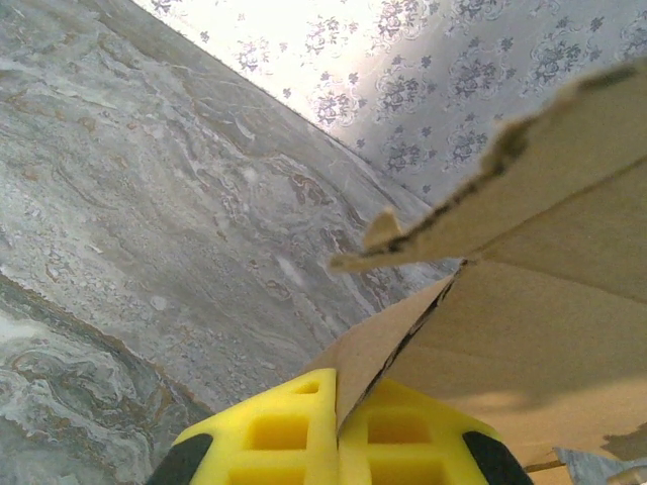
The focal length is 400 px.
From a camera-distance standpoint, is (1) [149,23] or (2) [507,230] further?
(1) [149,23]

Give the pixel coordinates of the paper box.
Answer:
(526, 333)

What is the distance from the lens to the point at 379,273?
41.1 cm

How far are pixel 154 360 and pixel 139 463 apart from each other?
0.055m

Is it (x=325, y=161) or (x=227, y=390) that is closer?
(x=227, y=390)

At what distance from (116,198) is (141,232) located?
0.033 metres

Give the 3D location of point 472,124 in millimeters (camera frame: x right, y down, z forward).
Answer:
(181, -149, 497)

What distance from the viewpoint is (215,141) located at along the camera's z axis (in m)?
0.390

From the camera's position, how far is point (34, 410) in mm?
189

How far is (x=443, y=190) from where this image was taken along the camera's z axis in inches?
22.19

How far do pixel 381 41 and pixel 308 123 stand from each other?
0.132m

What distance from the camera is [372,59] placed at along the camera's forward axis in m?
0.465

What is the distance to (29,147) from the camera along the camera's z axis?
0.274 metres

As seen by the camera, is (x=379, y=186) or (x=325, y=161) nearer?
(x=325, y=161)

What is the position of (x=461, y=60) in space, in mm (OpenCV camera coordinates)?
(153, -210, 452)

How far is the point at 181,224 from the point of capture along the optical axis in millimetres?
306

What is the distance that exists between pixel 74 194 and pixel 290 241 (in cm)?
17.1

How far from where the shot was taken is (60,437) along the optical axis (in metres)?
0.189
